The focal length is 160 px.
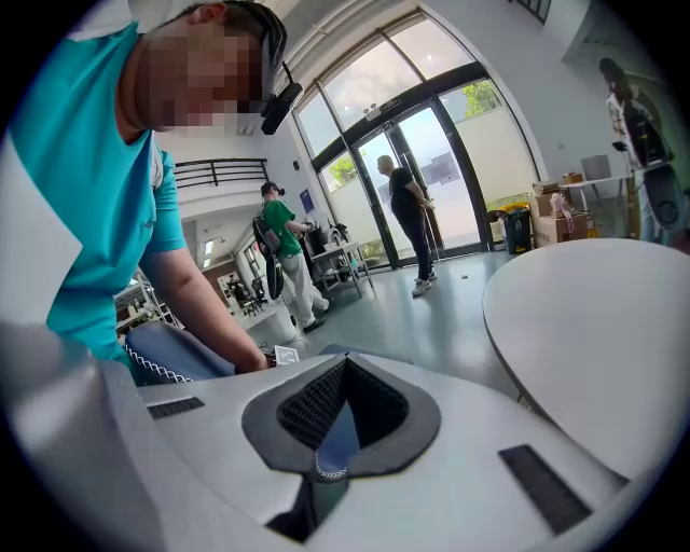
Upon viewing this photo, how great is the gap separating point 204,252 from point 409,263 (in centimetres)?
599.9

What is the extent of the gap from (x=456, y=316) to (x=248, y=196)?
13.597 ft

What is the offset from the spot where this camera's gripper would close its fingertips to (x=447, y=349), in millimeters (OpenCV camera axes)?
(641, 408, 757)

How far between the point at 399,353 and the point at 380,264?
94.00 inches

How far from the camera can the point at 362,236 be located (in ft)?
10.59

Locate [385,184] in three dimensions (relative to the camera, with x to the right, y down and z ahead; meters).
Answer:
(0.682, -1.556, 2.548)

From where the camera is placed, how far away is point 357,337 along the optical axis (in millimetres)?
1400

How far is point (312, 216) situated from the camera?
3363 mm

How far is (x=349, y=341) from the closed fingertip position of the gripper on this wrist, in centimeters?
139.4

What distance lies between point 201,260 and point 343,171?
579.6 cm

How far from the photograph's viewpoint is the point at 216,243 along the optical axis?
13.872 feet

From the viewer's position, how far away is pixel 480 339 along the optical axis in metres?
0.81

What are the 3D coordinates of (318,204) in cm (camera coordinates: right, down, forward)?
(-55.5, -146.7, 317.4)

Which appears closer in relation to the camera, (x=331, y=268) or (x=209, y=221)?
(x=331, y=268)

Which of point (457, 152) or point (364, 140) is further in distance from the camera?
point (364, 140)

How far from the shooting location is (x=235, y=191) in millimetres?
2828

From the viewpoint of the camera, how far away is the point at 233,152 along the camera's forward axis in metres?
3.07

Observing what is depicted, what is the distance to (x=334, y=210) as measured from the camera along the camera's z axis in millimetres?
3383

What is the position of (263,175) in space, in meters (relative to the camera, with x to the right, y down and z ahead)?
(-2.153, -2.640, 3.630)

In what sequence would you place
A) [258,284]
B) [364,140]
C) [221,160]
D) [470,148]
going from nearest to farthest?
[470,148], [364,140], [221,160], [258,284]

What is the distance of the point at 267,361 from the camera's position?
365 millimetres

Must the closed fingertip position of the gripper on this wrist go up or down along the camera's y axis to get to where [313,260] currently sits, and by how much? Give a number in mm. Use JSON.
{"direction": "up", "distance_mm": 296}

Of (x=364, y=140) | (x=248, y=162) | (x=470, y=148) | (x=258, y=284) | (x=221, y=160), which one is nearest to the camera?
(x=470, y=148)

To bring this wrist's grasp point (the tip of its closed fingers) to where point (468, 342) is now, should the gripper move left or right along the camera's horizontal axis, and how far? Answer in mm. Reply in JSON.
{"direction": "right", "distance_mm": 771}

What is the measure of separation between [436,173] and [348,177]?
1608mm

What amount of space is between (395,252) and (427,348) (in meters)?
2.19

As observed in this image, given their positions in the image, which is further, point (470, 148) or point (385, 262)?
point (385, 262)
